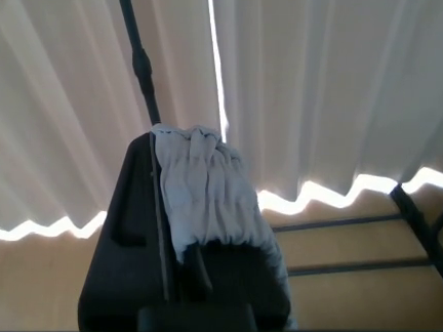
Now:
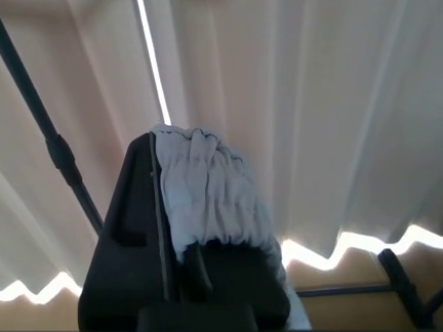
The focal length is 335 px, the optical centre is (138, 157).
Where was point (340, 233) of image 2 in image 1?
[356, 175]
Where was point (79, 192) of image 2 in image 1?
[150, 101]
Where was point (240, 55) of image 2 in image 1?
out of view
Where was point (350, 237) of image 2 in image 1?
[365, 178]
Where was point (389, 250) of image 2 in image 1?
[401, 189]
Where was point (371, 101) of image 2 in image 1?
[391, 36]
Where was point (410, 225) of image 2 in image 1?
[421, 168]
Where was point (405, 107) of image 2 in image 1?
[420, 42]
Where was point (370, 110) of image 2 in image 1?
[390, 44]
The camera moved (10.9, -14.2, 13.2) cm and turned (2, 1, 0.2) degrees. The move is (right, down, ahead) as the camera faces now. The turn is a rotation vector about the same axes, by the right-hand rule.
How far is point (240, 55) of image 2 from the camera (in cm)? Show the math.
In image 1: out of view, so can't triangulate
Depth by eye ≈ 58.4 cm
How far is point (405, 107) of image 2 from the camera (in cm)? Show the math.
In image 1: (420, 42)
Lens distortion: small
Without the rotation = (420, 42) rotated by (-2, -1, -0.2) degrees = (407, 56)
Shift in y = 56 − 107 = -51 px
Pixels from centre = 56 − 157 = -101 px
Depth = (focal length × move down − pixels from centre × move ahead) / shift = (335 × (-14.2) − (-101) × 13.2) / (-51) = (-4757 − (-1333.2)) / (-51) = -3423.8 / (-51) = 67.1 cm
